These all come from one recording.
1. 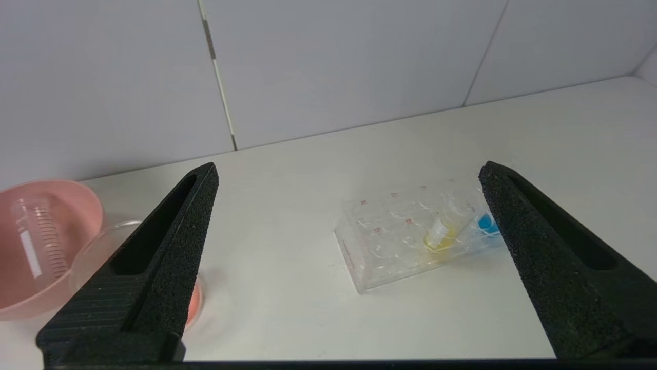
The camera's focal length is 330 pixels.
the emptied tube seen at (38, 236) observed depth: 35.0 centimeters
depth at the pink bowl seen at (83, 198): 37.0 centimeters
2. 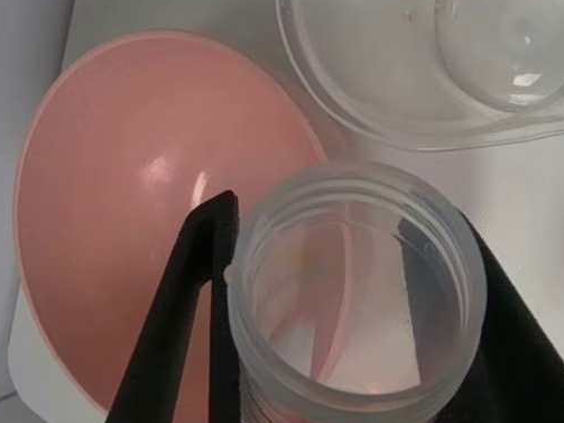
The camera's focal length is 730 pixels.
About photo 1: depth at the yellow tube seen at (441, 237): 35.2 centimeters
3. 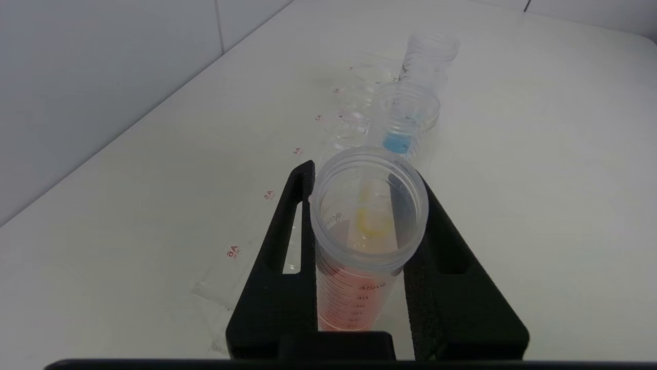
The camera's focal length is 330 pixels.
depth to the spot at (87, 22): 24.5 centimeters
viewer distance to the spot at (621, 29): 59.4 centimeters
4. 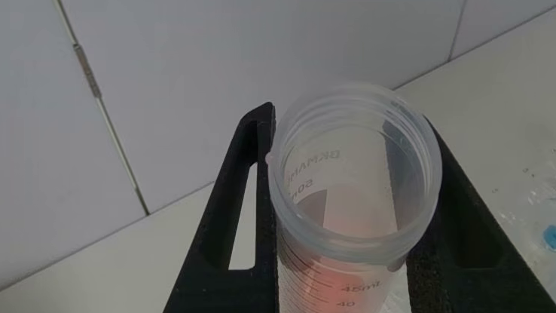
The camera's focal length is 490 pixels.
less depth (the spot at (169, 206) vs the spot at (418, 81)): The spot at (169, 206)
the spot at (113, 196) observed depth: 42.8 centimeters
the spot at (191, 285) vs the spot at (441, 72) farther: The spot at (441, 72)
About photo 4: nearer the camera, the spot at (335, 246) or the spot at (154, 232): The spot at (335, 246)
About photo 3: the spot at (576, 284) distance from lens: 23.8 centimeters
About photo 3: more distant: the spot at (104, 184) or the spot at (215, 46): The spot at (215, 46)
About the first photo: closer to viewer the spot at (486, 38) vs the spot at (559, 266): The spot at (559, 266)
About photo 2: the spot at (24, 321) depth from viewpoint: 41.3 centimeters
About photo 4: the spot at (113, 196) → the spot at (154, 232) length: 5.6 centimeters
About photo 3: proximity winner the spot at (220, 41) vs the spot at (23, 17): The spot at (23, 17)
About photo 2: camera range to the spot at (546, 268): 26.8 centimeters
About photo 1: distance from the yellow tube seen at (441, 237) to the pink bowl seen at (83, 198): 39.9 centimeters
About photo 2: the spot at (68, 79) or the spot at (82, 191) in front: The spot at (68, 79)
